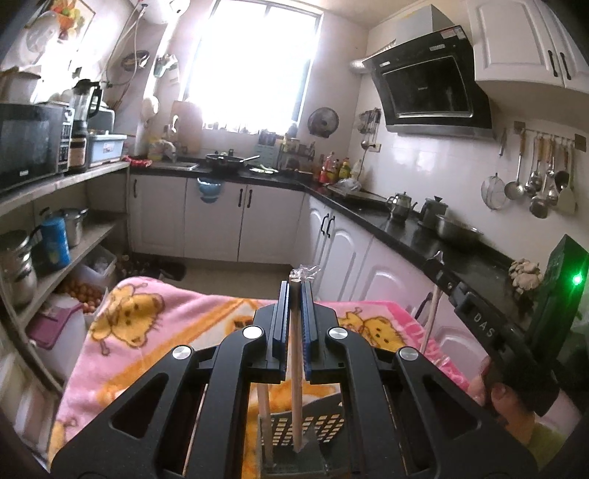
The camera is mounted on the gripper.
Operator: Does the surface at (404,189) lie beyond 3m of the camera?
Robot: no
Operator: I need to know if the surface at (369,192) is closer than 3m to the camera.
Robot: yes
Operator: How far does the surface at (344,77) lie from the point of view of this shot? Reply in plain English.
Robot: I'd say 1.86m.
